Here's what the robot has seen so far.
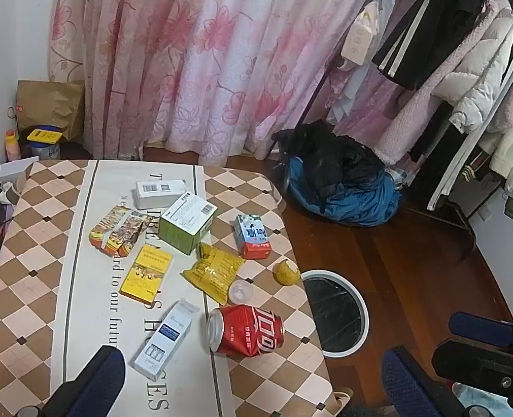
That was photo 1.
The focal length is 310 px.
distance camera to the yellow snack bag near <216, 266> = 19.7 inches.
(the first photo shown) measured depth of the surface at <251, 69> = 44.6 inches.
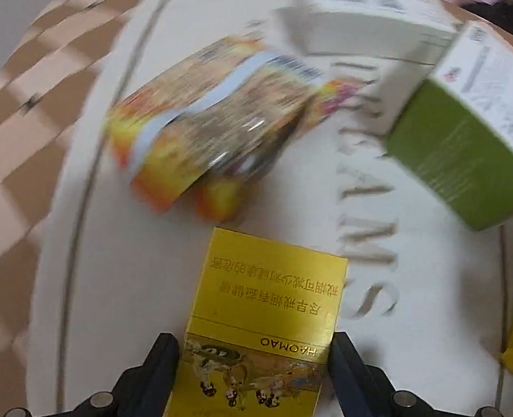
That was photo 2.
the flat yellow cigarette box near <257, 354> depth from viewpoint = 3.6 inches.
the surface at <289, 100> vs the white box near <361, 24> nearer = The surface at <289, 100>.
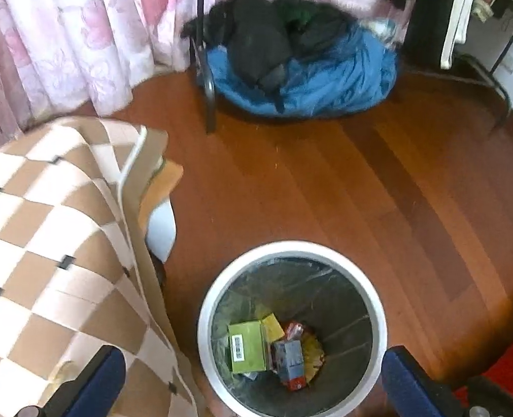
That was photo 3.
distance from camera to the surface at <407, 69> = 39.8 inches.
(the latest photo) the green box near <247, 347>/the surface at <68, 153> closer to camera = The surface at <68, 153>.
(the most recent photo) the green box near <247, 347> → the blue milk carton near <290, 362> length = 3.1 inches.
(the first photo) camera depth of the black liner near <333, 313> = 34.5 inches.
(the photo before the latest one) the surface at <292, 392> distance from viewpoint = 3.5 inches.
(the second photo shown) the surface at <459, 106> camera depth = 3.6 inches.
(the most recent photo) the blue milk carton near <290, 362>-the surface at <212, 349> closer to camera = The surface at <212, 349>.
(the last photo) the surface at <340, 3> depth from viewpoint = 26.3 inches.
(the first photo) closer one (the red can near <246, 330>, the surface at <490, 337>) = The surface at <490, 337>.
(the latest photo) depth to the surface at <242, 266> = 15.6 inches.
